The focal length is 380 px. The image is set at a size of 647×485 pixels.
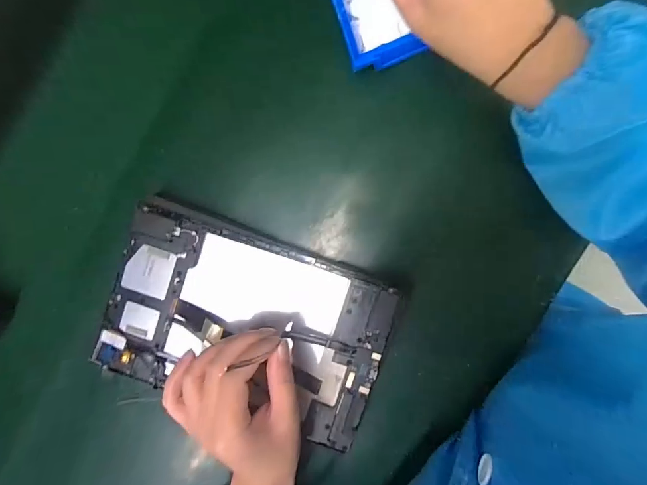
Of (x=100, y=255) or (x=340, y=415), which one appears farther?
(x=100, y=255)

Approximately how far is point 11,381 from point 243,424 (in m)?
0.34

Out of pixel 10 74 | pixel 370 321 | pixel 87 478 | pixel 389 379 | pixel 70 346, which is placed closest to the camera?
pixel 370 321

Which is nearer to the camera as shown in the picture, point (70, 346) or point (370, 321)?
point (370, 321)

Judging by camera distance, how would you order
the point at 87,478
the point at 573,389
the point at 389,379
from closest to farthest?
1. the point at 573,389
2. the point at 389,379
3. the point at 87,478

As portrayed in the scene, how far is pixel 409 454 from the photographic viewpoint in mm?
346

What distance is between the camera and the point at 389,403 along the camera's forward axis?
36.0 centimetres

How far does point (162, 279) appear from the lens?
1.109 ft

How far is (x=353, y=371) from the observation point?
0.32m

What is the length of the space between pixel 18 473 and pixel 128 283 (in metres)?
0.35

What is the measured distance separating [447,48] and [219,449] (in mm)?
300

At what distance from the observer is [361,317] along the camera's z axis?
12.67 inches

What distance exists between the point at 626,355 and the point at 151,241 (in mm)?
359

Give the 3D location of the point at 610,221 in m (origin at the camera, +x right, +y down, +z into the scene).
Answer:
(0.202, -0.015, 0.263)

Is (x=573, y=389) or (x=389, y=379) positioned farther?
(x=389, y=379)

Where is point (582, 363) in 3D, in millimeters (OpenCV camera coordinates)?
(171, 80, 247)

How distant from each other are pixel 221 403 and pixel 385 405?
0.551 ft

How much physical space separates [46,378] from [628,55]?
0.64 metres

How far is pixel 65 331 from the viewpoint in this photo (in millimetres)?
479

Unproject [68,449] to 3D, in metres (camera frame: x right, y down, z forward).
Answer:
(-0.343, 0.278, 0.525)

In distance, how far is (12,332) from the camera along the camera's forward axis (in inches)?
16.19

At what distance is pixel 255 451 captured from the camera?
267 mm

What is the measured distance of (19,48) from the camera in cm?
43.4
